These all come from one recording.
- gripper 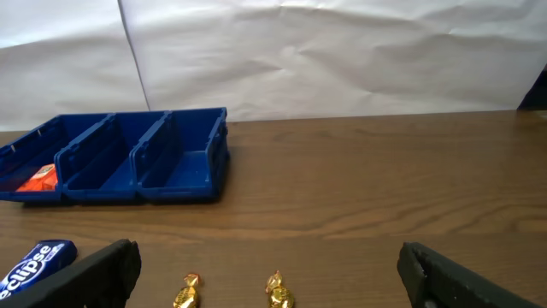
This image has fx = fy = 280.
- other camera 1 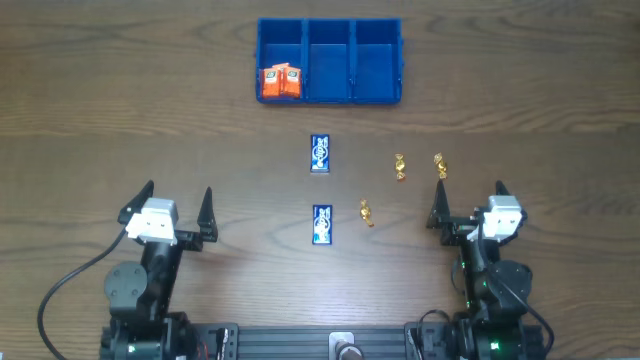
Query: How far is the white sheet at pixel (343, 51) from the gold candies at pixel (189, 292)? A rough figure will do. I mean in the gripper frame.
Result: 46 centimetres.
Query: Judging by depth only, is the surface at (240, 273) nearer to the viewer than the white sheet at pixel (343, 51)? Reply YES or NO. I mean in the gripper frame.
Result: YES.
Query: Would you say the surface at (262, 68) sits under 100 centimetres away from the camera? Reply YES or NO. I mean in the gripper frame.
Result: YES.
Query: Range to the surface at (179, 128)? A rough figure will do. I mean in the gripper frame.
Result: 47 centimetres.
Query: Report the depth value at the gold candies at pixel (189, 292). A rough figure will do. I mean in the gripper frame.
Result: 25 centimetres.
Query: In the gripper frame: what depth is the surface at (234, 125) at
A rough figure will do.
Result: 60 centimetres.
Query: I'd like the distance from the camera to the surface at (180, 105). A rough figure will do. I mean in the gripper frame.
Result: 57 centimetres.
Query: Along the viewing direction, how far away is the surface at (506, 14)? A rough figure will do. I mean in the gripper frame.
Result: 50 centimetres.
